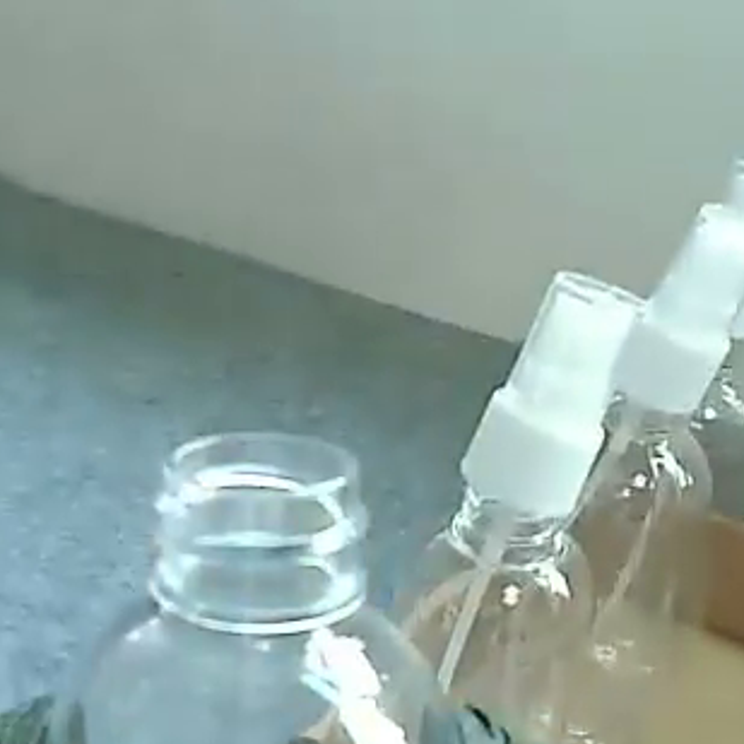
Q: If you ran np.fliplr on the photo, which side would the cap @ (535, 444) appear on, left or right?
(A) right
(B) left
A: (B) left
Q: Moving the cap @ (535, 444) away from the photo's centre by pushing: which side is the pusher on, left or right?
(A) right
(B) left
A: (B) left
